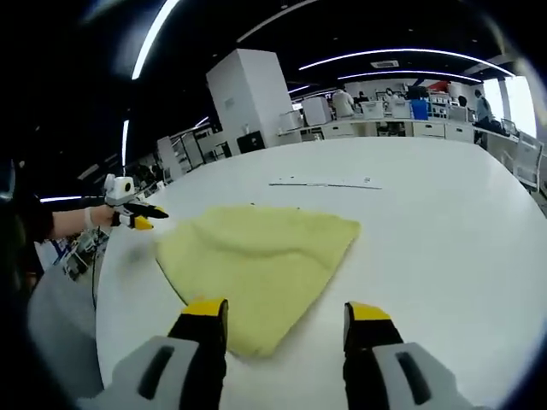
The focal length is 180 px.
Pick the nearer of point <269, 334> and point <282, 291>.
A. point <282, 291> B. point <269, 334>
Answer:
B.
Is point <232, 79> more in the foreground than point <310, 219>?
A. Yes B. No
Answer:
B.
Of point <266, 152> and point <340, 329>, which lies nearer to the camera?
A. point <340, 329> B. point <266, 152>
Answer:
A.
